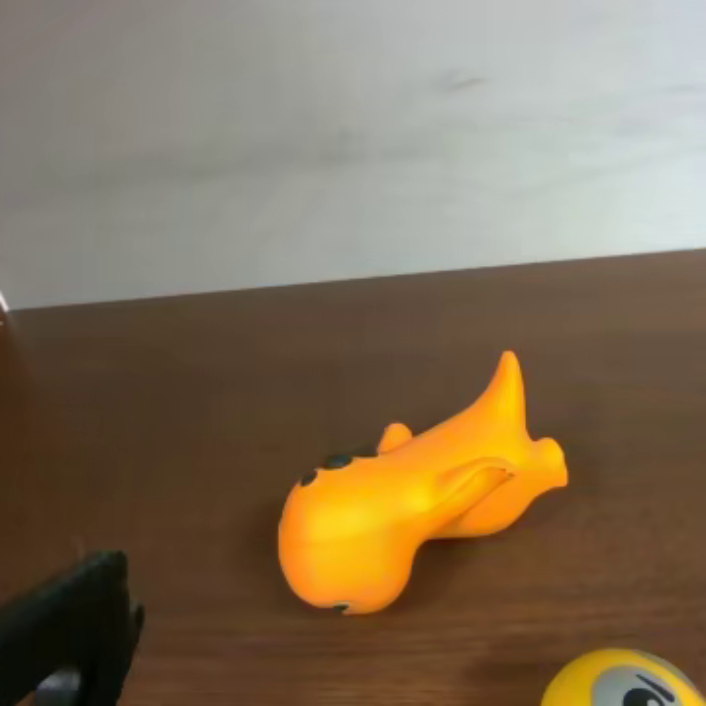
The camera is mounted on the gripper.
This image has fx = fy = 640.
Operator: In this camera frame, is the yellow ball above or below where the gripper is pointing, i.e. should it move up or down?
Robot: down
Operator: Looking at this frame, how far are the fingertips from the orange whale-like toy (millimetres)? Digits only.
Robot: 188
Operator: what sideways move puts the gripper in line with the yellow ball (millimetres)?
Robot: right 52
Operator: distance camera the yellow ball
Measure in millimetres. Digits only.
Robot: 194
